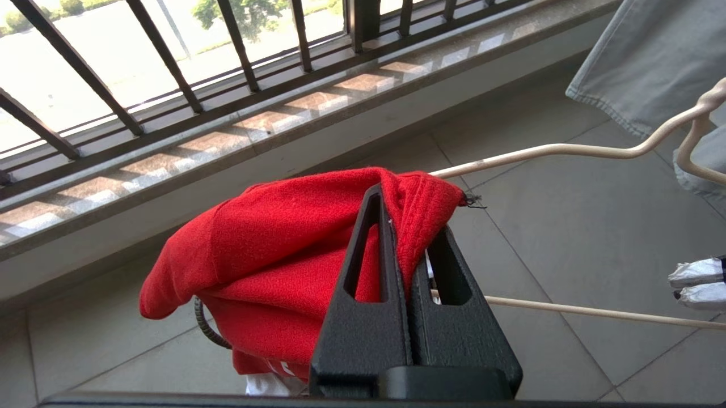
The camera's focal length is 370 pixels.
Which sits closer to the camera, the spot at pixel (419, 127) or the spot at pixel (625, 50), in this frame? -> the spot at pixel (625, 50)
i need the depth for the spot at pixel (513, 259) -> 1.016 m
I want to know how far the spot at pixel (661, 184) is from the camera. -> 1.129 m
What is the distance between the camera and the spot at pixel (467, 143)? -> 1.177 m
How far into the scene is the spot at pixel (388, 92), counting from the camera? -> 0.908 m
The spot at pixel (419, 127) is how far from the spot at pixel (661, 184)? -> 0.766 m
